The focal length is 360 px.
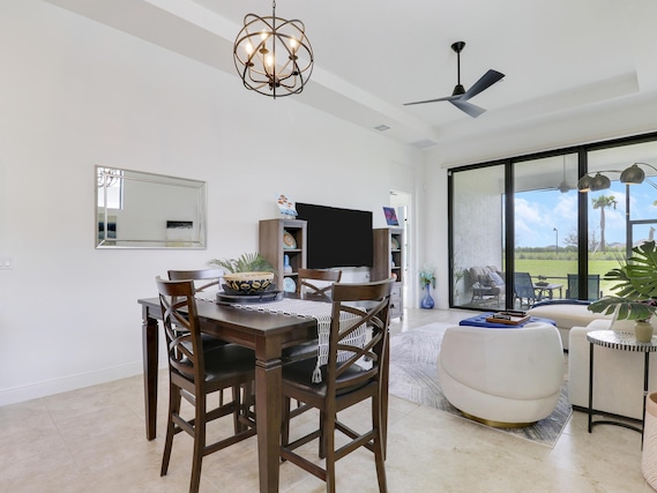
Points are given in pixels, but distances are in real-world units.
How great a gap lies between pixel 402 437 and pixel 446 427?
0.33 metres

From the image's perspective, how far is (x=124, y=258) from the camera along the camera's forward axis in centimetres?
332

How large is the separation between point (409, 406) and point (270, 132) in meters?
3.48

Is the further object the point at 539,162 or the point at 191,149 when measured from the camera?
the point at 539,162

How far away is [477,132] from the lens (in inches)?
243

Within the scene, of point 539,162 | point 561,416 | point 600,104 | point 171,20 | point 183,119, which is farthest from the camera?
point 539,162

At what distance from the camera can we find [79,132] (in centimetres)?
307

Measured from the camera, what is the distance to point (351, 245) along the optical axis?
549 centimetres

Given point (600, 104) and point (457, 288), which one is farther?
point (457, 288)

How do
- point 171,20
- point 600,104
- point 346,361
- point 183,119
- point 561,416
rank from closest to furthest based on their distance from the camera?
point 346,361
point 561,416
point 171,20
point 183,119
point 600,104

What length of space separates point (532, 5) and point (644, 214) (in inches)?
139

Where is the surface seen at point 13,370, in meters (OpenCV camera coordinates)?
(-2.39, 0.94, 2.76)

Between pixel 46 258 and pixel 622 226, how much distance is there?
6875 mm

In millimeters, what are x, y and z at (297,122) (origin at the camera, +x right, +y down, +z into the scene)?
(-417, -1664, 4869)

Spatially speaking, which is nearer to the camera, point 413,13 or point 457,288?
point 413,13

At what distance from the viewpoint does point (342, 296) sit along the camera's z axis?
1.45 m

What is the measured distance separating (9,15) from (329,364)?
3543 mm

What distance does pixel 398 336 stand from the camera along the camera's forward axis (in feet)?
15.6

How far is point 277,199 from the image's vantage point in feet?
15.0

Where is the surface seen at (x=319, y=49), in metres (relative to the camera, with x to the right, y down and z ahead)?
(-0.10, -2.15, 3.93)

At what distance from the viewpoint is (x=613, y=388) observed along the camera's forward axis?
7.87 feet

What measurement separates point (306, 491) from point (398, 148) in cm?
589

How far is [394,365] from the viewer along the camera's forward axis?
142 inches
